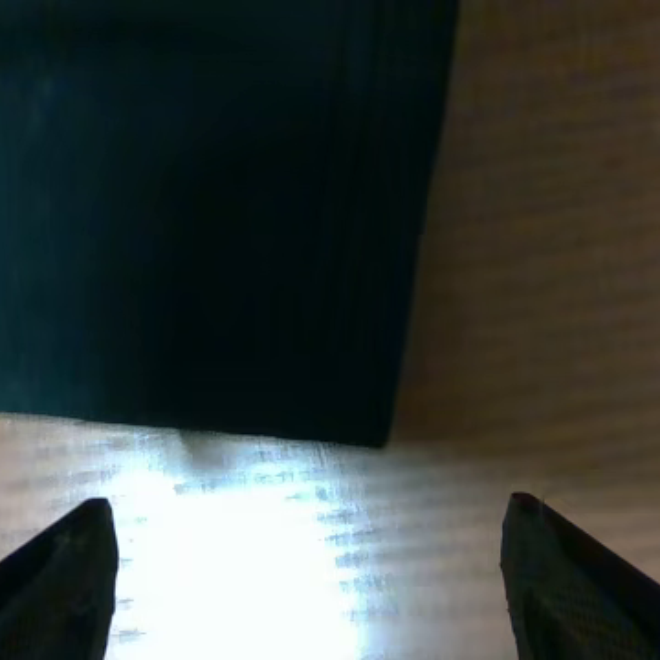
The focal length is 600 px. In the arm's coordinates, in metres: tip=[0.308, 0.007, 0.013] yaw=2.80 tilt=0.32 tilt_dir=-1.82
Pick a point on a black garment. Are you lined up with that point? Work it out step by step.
Black garment: at (76, 195)
Going straight down, the gripper lands at: (308, 483)
Gap right in the picture: about -0.046 m
Gap up in the picture: about 0.057 m
Picture right, in the arm's axes = (cos(yaw), sin(yaw)) = (cos(2.80), sin(2.80)) = (-0.942, 0.335)
Picture up, in the arm's axes = (-sin(yaw), cos(yaw)) = (-0.335, -0.942)
Move = gap right * picture right + gap up * picture up = -0.046 * (-0.942, 0.335) + 0.057 * (-0.335, -0.942) = (0.024, -0.069) m
Target = tip + move = (0.308, 0.007) + (0.024, -0.069) = (0.332, -0.062) m
Distance to move = sqrt(0.024^2 + (-0.069)^2) = 0.073 m
Lined up (within 0.02 m)? 0.073 >= 0.02, so no
